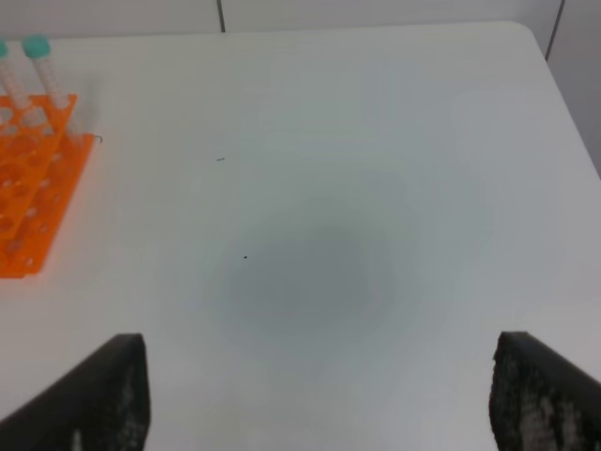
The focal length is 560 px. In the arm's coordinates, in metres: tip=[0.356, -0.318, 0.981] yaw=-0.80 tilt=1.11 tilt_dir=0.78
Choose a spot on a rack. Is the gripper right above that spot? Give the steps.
Rack: pixel (33, 206)
Spot straight below the gripper: below the image
Offset right in the image ~ -0.227 m
Offset up in the image ~ 0.271 m
Image right, in the arm's axes = (cos(yaw), sin(yaw)) = (cos(-0.80), sin(-0.80)) = (0.697, -0.717)
Image up, in the arm's axes = (-sin(yaw), cos(yaw)) = (0.717, 0.697)
Move = offset right * image right + offset up * image up = -0.227 * (0.697, -0.717) + 0.271 * (0.717, 0.697) = (0.036, 0.352) m
Goal = tip + move = (0.356, -0.318) + (0.036, 0.352) = (0.392, 0.034) m
Distance to move = sqrt(0.036**2 + 0.352**2) = 0.354 m
Lined up (within 0.02 m)? 0.354 >= 0.02, so no
